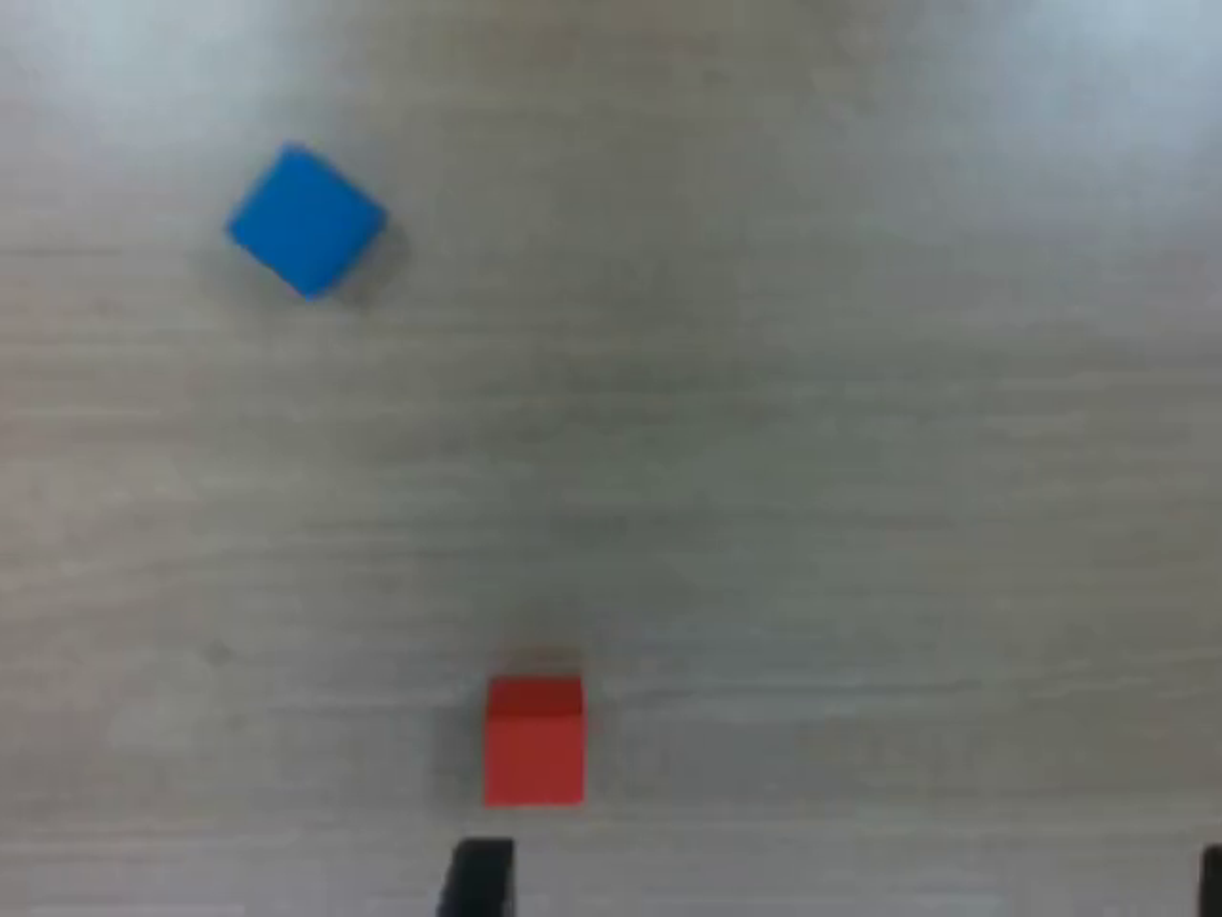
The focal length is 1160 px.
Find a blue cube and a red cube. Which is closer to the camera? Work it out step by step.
Blue cube: at (306, 218), depth ≈ 26.9 cm
Red cube: at (531, 736), depth ≈ 30.0 cm
Compare the depths: 26.9 < 30.0
Closer to the camera: blue cube
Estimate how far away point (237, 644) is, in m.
0.316
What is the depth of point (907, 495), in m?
0.319
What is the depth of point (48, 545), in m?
0.307
